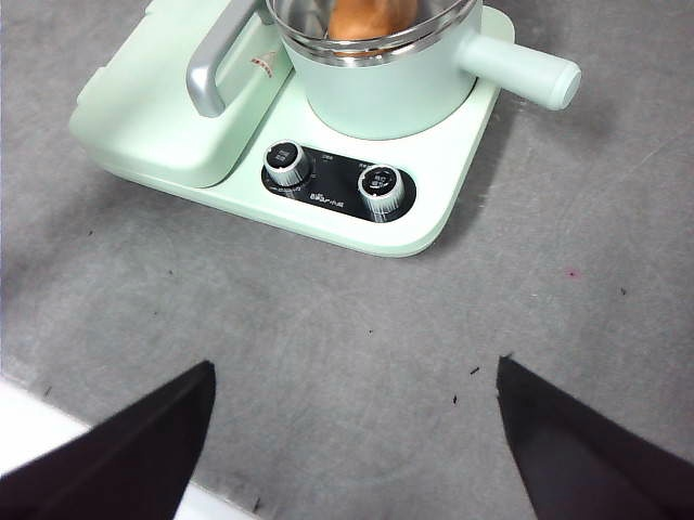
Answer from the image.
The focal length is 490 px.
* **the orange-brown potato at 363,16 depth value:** 356 millimeters
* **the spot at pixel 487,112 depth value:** 399 millimeters
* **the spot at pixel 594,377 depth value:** 346 millimeters
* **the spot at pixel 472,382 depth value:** 360 millimeters
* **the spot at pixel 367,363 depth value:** 382 millimeters
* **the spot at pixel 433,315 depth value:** 388 millimeters
